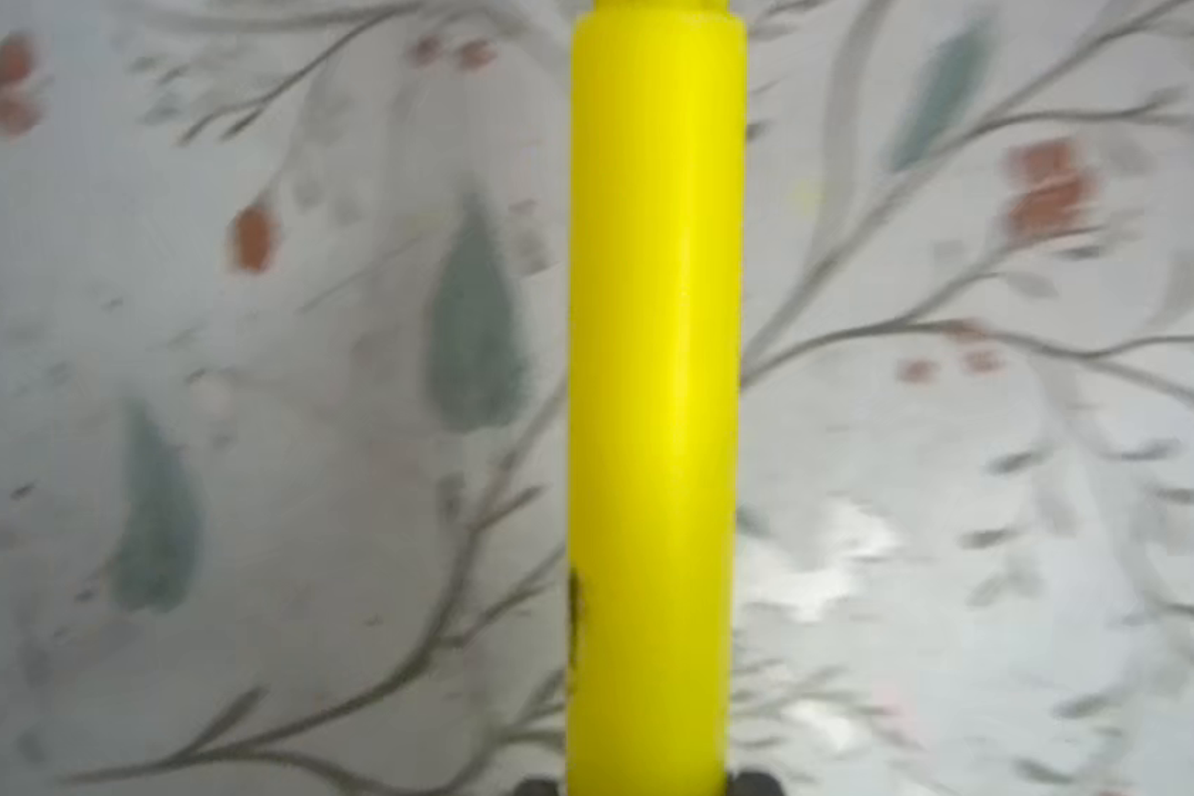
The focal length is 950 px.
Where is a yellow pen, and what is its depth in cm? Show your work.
Location: (655, 37)
Edges: (571, 396), (734, 399)
Span in the image = sqrt((734 - 571)^2 + (399 - 396)^2) = 163 px
Real span ≈ 1.4 cm
Depth = focal length * real span / span in the image = 950 * 1.4 / 163 = 8.2 cm
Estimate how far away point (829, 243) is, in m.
0.140
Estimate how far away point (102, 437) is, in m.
0.120
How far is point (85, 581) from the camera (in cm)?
11.9
